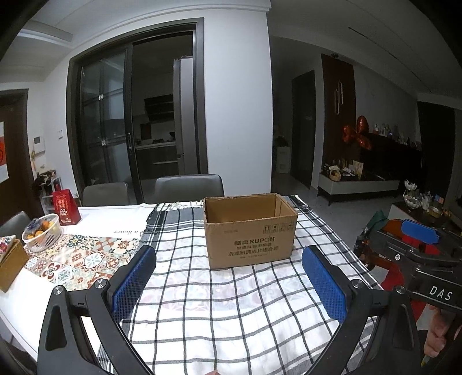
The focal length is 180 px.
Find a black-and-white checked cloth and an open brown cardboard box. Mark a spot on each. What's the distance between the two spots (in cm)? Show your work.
Black-and-white checked cloth: pixel (231, 311), depth ≈ 33.3 cm
Open brown cardboard box: pixel (250, 231), depth ≈ 41.6 cm
Difference across the image ≈ 17.9 cm
Depth difference = 41.6 - 33.3 = 8.3 cm
Straight-line distance = √(difference across the image² + depth difference²) = √(17.9² + 8.3²) = 19.7 cm
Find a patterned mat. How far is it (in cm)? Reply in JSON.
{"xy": [84, 260], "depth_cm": 44.2}
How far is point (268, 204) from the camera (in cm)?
56.0
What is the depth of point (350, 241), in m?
1.538
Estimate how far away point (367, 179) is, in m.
2.237
